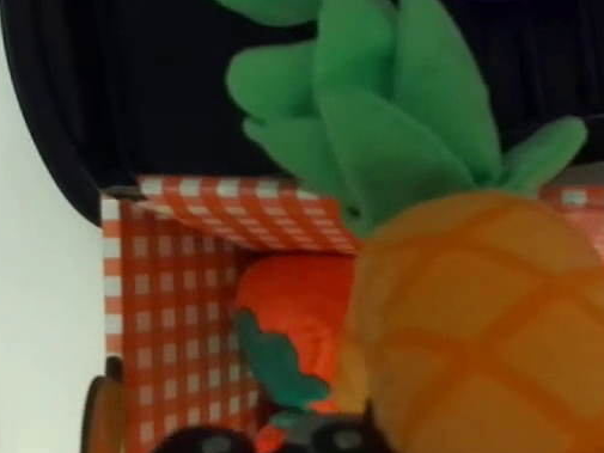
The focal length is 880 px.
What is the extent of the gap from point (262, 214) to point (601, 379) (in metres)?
0.124

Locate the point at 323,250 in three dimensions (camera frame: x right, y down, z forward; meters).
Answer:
(0.007, 0.008, 0.272)

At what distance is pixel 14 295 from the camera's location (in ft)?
1.193

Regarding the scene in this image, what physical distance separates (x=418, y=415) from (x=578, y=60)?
8.22 inches

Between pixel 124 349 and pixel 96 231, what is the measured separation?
0.420 feet

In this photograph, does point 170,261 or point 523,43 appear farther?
point 523,43

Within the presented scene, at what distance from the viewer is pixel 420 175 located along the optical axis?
17.8 centimetres

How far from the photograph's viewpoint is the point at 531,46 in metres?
0.306

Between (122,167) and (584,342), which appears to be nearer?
(584,342)

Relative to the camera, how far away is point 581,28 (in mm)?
301

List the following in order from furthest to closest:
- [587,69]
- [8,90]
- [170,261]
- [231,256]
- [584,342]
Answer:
[8,90] > [587,69] > [231,256] > [170,261] > [584,342]

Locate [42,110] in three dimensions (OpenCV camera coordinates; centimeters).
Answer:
(-9.5, -4.2, 32.4)

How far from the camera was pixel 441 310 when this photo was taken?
137 millimetres

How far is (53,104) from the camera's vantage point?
1.061 ft

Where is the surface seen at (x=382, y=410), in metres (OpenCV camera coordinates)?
(0.012, 0.028, 0.130)

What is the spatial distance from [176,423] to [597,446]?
15.6cm

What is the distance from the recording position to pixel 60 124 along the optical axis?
1.059 ft

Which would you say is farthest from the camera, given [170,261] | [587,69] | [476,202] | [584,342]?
[587,69]

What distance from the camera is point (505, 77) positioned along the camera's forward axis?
1.011 feet

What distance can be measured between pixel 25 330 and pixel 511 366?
0.277 m

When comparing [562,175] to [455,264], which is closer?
[455,264]

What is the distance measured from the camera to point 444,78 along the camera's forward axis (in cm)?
19.0

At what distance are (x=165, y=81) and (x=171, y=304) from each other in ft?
0.397
